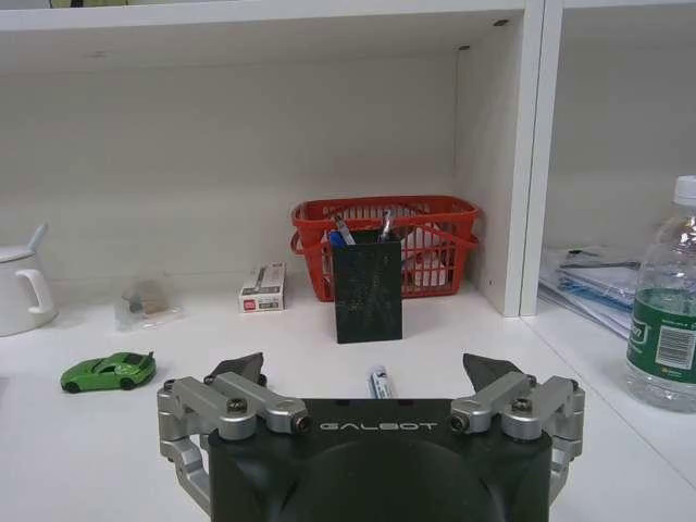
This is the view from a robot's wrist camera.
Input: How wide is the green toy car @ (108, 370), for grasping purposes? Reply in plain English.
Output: 3.0 centimeters or so.
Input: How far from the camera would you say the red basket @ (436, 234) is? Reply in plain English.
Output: It's 52.9 centimeters away.
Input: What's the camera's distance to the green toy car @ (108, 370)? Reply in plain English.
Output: It's 39.1 centimeters away.
